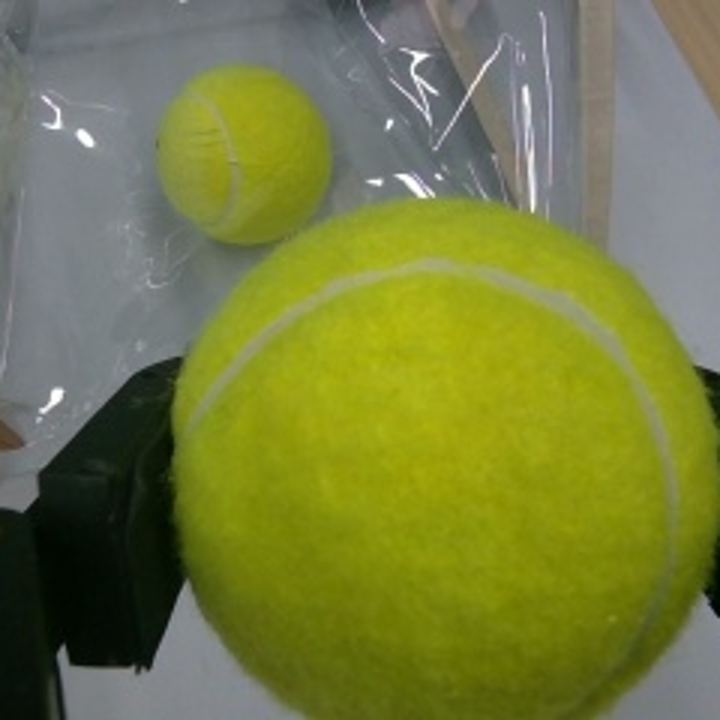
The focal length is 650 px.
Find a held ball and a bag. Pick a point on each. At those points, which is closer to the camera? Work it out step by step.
Held ball: pixel (448, 463), depth ≈ 6.3 cm
Bag: pixel (34, 226), depth ≈ 27.6 cm
Depths: 6.3 < 27.6
Closer to the camera: held ball
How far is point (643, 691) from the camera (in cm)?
23.4
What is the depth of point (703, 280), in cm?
29.3
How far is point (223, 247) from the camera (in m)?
0.28
